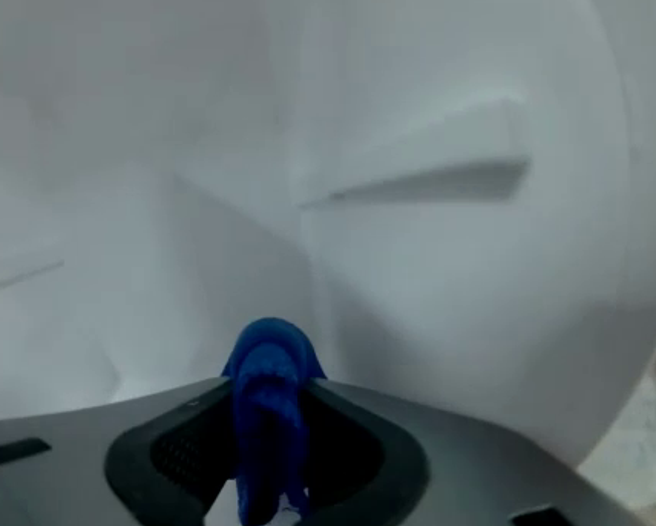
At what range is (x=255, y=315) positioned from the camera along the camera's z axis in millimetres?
157

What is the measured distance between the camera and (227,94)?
12.1 cm

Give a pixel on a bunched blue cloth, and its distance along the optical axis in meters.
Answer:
[270, 373], 0.084 meters

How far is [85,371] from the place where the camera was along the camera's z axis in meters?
0.117

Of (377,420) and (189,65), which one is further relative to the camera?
(189,65)

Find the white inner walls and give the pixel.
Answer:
[457, 105]

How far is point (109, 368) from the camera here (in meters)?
0.126

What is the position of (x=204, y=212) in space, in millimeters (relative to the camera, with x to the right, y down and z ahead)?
(-80, -34, 136)

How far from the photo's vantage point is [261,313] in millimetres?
158

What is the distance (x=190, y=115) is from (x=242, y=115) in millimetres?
35

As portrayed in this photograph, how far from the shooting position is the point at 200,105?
0.118m

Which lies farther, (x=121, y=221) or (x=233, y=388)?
(x=121, y=221)

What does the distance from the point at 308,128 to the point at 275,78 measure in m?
0.041

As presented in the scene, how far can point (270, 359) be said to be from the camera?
0.091 meters

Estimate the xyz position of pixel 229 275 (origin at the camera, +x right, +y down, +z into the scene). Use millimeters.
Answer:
(-67, 9, 148)

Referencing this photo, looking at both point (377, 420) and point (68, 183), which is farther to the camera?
point (68, 183)

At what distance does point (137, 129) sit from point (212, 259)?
0.350 ft

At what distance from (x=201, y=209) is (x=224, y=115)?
6.4 centimetres

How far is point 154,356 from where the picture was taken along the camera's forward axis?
0.139m
